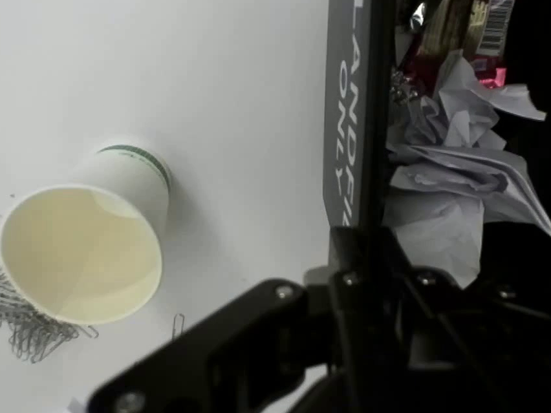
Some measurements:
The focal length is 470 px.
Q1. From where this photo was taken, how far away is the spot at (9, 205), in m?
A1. 0.343 meters

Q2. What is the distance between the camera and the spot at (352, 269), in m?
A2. 0.137 meters

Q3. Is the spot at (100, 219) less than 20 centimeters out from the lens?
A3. no

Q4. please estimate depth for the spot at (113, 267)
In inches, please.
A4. 11.7 inches

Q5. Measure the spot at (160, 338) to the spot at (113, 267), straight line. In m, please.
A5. 0.133 meters

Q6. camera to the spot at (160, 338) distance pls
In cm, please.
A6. 40.6 centimeters

